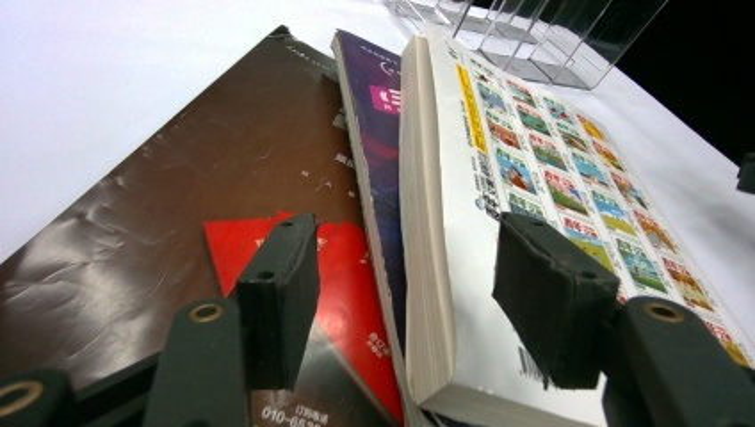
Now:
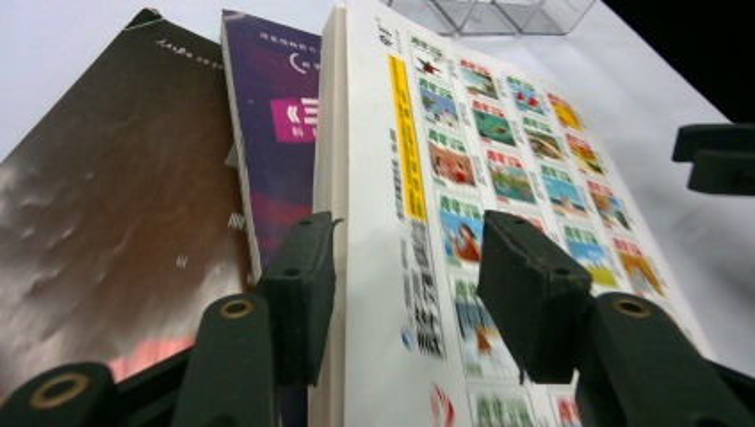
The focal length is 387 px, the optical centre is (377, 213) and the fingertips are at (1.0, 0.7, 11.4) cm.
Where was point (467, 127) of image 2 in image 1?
[514, 118]
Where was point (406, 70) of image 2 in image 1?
[469, 75]
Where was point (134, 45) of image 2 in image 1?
[272, 46]
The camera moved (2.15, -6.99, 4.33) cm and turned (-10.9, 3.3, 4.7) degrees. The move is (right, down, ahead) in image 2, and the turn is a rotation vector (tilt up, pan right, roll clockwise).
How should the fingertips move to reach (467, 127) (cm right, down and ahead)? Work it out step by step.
Match in image 1: (514, 118)
Lens distortion: small
Corrected for the turn = (514, 118) rotated by (10.9, -3.3, -4.7) degrees = (486, 27)
Shift in y = 27 - 127 = -100 px
Pixels from centre = 27 - 213 = -186 px
Depth = (focal length * move down - pixels from centre * move ahead) / shift = (387 * (-6.99) - (-186) * 4.33) / (-100) = (-2705.13 - (-805.38)) / (-100) = -1899.75 / (-100) = 19.0 cm
Right of the camera = (x - centre x) * depth / focal length = (467 - 377) * 19.0 / 387 = 4.4 cm
Down from the camera = (y - centre y) * depth / focal length = (127 - 213) * 19.0 / 387 = -4.2 cm
Offset = (right, down, depth) - fingertips = (4.4, -4.2, 19.0) - (1.0, 0.7, 11.4) = (3.4, -4.9, 7.6) cm
Between the fingers? no
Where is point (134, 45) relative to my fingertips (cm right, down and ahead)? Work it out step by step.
Match in image 1: (272, 46)
Lens distortion: small
Corrected for the turn = (272, 46) rotated by (10.9, -3.3, -4.7) degrees = (216, -43)
Shift in y = -43 - 45 = -88 px
Pixels from centre = -43 - 213 = -256 px
Depth = (focal length * move down - pixels from centre * move ahead) / shift = (387 * (-6.99) - (-256) * 4.33) / (-88) = (-2705.13 - (-1108.48)) / (-88) = -1596.65 / (-88) = 18.1 cm
Right of the camera: about -11.5 cm
Down from the camera: about -8.0 cm
Offset = (right, down, depth) - fingertips = (-11.5, -8.0, 18.1) - (1.0, 0.7, 11.4) = (-12.5, -8.7, 6.7) cm
Between the fingers? no
